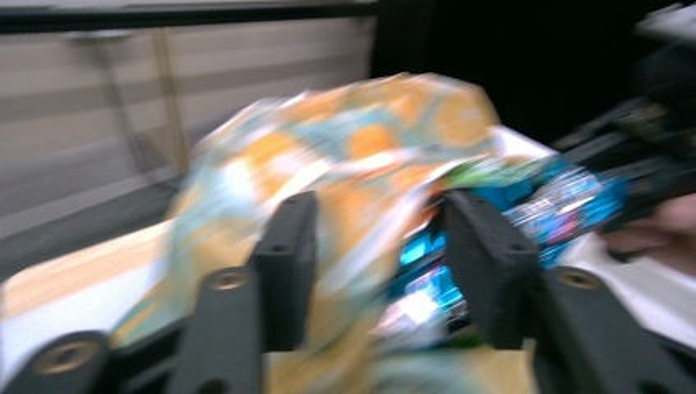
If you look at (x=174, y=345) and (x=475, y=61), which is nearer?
(x=174, y=345)

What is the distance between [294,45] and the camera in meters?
1.596

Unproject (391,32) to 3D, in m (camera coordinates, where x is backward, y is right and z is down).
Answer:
(-1.375, 0.166, -0.639)

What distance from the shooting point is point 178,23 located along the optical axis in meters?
0.863

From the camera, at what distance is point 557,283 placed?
0.214 ft

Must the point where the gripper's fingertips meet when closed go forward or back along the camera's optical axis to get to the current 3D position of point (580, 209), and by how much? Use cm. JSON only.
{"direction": "forward", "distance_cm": 7.0}

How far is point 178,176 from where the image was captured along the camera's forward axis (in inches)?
58.96

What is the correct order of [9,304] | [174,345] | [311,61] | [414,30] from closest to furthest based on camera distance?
1. [174,345]
2. [9,304]
3. [414,30]
4. [311,61]

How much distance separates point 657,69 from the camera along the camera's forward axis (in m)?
0.195

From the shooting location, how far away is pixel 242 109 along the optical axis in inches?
62.35

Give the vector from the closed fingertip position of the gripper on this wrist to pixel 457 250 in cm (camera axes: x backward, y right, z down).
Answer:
(2.1, 1.9, 0.6)

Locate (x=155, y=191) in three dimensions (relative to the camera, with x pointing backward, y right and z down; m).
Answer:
(-1.407, -0.768, -0.023)

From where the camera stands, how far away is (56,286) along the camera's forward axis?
34.2 cm

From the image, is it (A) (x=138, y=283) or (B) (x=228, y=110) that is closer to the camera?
(A) (x=138, y=283)

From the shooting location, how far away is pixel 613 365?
4.8 cm

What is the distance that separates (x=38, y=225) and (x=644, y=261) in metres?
1.609

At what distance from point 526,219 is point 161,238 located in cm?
37.7

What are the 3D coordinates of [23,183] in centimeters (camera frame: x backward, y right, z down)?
(-125.6, -115.4, -5.0)

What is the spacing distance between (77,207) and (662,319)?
1.607 metres

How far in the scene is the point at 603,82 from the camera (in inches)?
43.05

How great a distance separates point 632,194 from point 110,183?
1.626m

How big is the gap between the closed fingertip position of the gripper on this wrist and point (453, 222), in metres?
0.026

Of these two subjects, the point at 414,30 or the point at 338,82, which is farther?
the point at 338,82

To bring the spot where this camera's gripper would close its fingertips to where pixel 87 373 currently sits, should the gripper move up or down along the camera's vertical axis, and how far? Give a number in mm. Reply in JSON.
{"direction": "down", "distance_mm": 17}

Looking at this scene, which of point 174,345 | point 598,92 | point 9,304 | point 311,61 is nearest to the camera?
point 174,345

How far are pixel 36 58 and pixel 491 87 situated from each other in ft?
4.846

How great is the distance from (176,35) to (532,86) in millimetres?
1263
